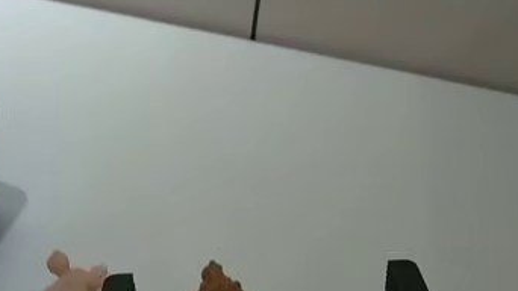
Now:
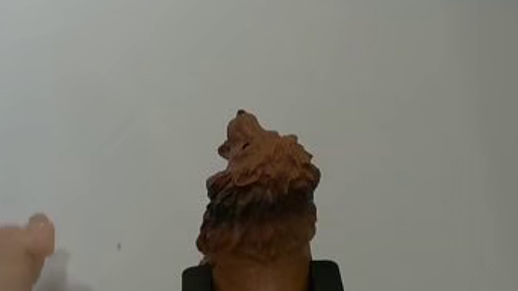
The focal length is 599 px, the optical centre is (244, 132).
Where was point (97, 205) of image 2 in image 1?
[137, 271]
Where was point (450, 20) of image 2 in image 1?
[425, 155]
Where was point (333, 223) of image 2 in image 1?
out of view
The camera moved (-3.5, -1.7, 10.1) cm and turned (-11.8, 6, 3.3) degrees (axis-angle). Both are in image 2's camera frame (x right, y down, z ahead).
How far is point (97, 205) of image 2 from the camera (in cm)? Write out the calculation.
In image 1: (137, 271)
Lens distortion: small
Without the rotation = (137, 271) rotated by (11.8, -6, -3.3) degrees = (79, 155)
Parallax in y = 155 − 205 = -50 px
Pixels from centre = 155 − 132 = 23 px
Depth = (focal length × move down − pixels from centre × move ahead) ÷ parallax = (599 × (-1.7) − 23 × 10.1) ÷ (-50) = (-1018.3 − 232.3) ÷ (-50) = -1250.6 ÷ (-50) = 25.0 cm
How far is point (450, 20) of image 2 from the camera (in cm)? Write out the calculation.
In image 1: (425, 155)
Lens distortion: small
Without the rotation = (425, 155) rotated by (11.8, -6, -3.3) degrees = (358, 23)
Parallax in x = 358 − 450 = -92 px
Pixels from centre = 358 − 244 = 114 px
Depth = (focal length × move right − pixels from centre × move ahead) ÷ parallax = (599 × (-3.5) − 114 × 10.1) ÷ (-92) = (-2096.5 − 1151.4) ÷ (-92) = -3247.9 ÷ (-92) = 35.3 cm
